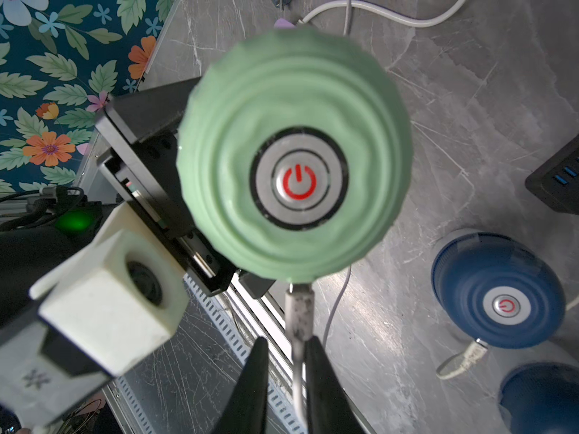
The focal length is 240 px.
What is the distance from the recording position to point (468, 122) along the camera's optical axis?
0.292m

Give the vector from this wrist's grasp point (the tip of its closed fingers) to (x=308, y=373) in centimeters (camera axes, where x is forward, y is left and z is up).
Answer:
(-2.0, -0.9, 0.3)

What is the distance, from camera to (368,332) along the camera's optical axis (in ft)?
1.184

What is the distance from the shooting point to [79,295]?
0.065 m

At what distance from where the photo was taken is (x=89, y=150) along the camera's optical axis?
0.579 meters

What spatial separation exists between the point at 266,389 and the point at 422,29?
385 millimetres

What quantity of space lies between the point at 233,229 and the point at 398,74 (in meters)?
0.338

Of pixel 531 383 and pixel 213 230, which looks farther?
pixel 531 383

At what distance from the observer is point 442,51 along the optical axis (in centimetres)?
29.5

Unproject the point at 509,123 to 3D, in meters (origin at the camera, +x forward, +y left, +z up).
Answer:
(0.278, -0.243, 0.098)

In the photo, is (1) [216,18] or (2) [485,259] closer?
(2) [485,259]

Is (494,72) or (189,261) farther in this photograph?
(494,72)

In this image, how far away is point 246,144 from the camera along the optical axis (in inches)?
2.46

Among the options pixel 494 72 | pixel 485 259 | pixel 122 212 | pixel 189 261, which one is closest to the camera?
pixel 122 212

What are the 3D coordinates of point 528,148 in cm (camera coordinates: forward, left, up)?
(27.5, -26.0, 7.0)

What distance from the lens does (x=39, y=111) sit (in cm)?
46.6

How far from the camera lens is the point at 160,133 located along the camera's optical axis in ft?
0.406

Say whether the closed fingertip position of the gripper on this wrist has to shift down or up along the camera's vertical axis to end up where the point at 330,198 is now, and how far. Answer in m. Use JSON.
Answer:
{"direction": "up", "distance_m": 0.054}

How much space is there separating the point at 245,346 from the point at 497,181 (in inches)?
17.20

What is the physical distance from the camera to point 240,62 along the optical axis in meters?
0.060

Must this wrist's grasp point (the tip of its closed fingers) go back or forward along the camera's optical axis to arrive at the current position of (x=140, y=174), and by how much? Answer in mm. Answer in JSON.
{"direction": "forward", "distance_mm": 26}

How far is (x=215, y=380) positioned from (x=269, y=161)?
538 mm

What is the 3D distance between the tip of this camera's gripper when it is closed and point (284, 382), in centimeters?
38.7

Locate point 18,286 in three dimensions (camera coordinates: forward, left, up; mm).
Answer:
(127, 148, -35)

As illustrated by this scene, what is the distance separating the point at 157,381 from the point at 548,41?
32.50 inches

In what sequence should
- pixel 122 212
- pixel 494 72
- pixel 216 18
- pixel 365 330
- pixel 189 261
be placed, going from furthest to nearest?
1. pixel 216 18
2. pixel 365 330
3. pixel 494 72
4. pixel 189 261
5. pixel 122 212

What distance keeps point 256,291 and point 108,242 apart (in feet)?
0.314
